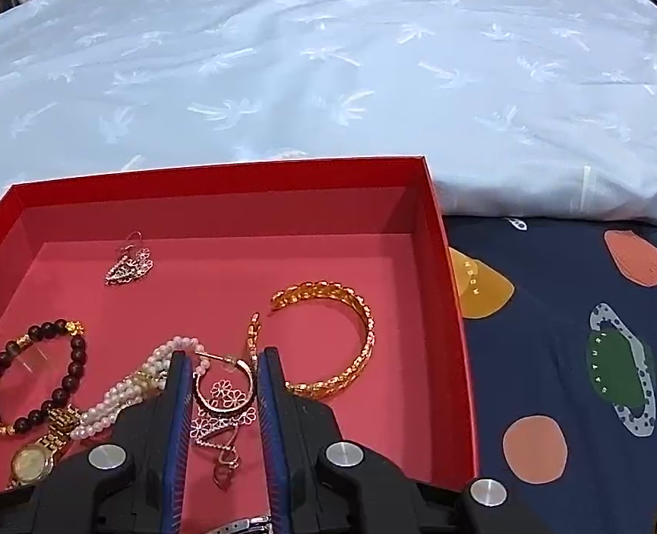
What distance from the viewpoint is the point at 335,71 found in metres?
0.326

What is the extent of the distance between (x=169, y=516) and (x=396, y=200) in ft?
0.644

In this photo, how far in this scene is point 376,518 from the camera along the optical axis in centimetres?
6.7

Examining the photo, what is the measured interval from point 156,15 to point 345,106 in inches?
13.54

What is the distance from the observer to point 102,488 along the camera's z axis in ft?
0.211

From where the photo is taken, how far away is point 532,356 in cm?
19.7

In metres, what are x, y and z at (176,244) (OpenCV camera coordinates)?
(-0.085, -0.012, 0.255)

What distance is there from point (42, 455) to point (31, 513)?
13.2 cm

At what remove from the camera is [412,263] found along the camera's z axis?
239 millimetres

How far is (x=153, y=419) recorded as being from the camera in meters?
0.087

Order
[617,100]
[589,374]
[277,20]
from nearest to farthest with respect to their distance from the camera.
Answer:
1. [589,374]
2. [617,100]
3. [277,20]

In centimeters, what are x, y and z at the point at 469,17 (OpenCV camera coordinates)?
(15.5, -24.6, 41.6)

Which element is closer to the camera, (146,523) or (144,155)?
(146,523)

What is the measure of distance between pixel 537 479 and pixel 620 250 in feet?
0.461

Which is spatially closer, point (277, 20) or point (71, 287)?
point (71, 287)

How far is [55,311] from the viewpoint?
0.226 meters

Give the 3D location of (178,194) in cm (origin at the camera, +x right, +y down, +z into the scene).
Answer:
(-7.9, -3.8, 23.8)

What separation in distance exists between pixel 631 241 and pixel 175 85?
13.07 inches

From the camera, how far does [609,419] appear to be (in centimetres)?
17.3

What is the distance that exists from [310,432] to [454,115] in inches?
9.56

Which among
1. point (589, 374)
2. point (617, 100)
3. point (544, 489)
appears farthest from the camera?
point (617, 100)

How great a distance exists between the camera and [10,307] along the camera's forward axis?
22.9cm

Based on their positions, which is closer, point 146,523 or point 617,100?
point 146,523
